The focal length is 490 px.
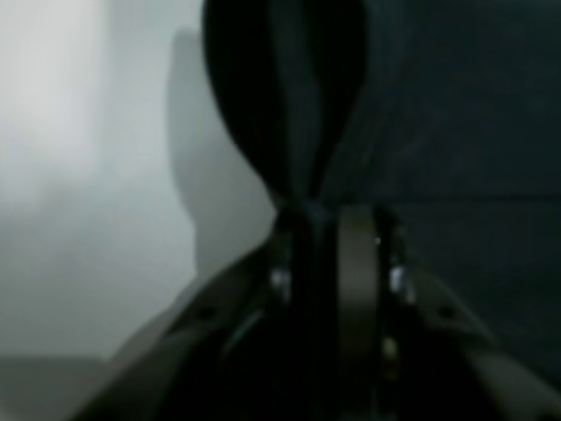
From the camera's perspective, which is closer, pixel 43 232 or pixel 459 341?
pixel 459 341

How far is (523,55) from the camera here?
0.481ft

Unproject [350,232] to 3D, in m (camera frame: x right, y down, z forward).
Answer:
(0.015, 0.005, 0.100)

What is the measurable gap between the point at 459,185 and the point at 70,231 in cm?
12.0

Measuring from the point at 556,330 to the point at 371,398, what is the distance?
0.255ft

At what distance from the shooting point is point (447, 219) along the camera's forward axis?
0.142 metres

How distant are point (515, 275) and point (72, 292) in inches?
5.31

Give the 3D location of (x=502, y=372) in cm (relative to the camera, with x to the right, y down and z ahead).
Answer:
(3.2, 2.3, 6.6)

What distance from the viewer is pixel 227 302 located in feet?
0.295

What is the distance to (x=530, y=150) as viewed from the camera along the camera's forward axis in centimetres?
14.5

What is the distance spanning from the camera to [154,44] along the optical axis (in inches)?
6.45

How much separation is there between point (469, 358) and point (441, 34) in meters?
0.108

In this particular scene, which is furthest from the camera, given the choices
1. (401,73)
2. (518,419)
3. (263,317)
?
(401,73)

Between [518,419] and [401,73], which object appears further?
[401,73]

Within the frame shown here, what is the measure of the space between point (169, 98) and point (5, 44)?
53 millimetres

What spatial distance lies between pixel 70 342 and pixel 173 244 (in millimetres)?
43

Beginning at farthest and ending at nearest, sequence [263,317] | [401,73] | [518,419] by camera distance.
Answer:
1. [401,73]
2. [263,317]
3. [518,419]

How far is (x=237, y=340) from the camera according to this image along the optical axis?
8.0 cm

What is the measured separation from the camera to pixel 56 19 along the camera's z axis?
0.166 m

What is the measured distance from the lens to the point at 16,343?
0.155 m

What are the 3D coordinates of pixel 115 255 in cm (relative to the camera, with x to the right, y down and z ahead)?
(-5.0, 1.4, 15.8)

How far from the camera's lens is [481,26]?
0.146m
